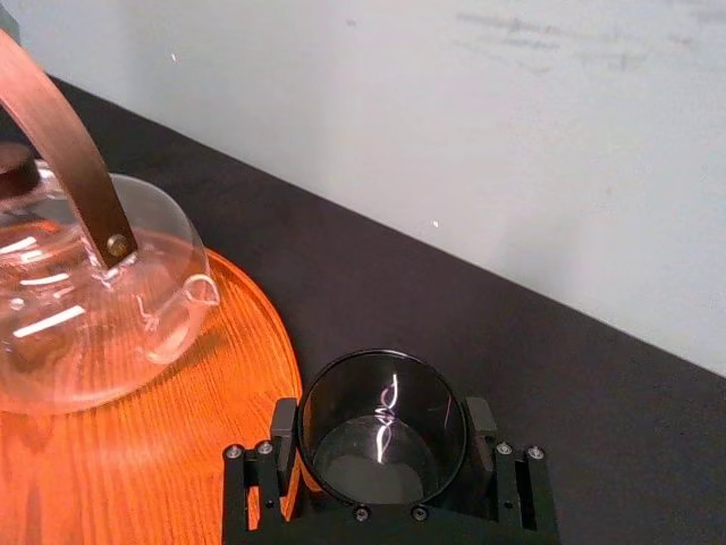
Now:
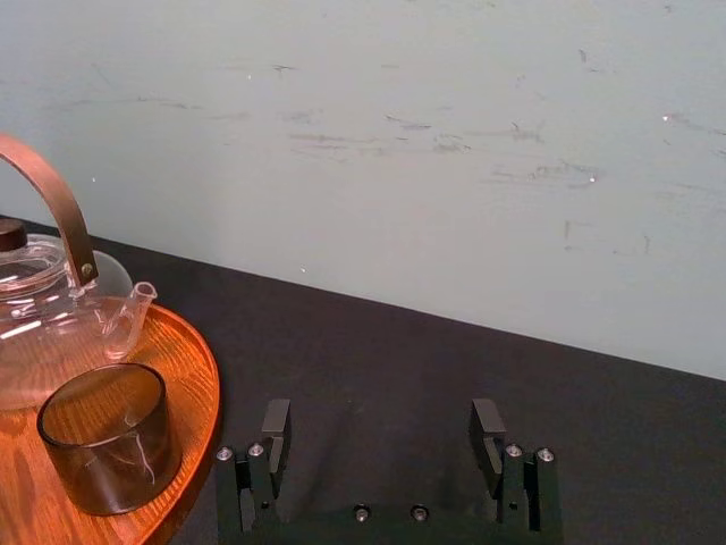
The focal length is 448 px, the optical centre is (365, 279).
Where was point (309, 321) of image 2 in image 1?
[438, 316]
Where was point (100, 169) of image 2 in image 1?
[182, 45]
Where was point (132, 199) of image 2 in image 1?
[220, 91]
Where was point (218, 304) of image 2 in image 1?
[315, 264]
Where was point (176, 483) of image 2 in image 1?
out of view
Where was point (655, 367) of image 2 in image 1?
out of view
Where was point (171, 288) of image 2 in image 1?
[258, 227]
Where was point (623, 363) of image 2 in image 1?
out of view
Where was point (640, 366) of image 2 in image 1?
out of view
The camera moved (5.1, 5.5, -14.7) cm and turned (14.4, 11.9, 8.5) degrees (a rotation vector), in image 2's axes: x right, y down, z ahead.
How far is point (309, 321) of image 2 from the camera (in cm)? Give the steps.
Match in image 1: (438, 316)
Lens distortion: small
Without the rotation = (438, 316) rotated by (-14.4, -11.9, -8.5) degrees = (359, 428)
Shift in y = 428 - 321 = 107 px
Pixels from centre = 428 - 279 = 149 px
Depth = (focal length * move down - pixels from centre * move ahead) / shift = (448 * 5.5 - 149 * (-14.7)) / 107 = (2464 - (-2190.3)) / 107 = 4654.3 / 107 = 43.5 cm
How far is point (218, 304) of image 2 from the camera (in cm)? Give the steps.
Match in image 1: (315, 264)
Lens distortion: small
Without the rotation = (315, 264) rotated by (-14.4, -11.9, -8.5) degrees = (221, 396)
Shift in y = 396 - 304 = 92 px
Pixels from centre = 396 - 279 = 117 px
Depth = (focal length * move down - pixels from centre * move ahead) / shift = (448 * 5.5 - 117 * (-14.7)) / 92 = (2464 - (-1719.9)) / 92 = 4183.9 / 92 = 45.5 cm
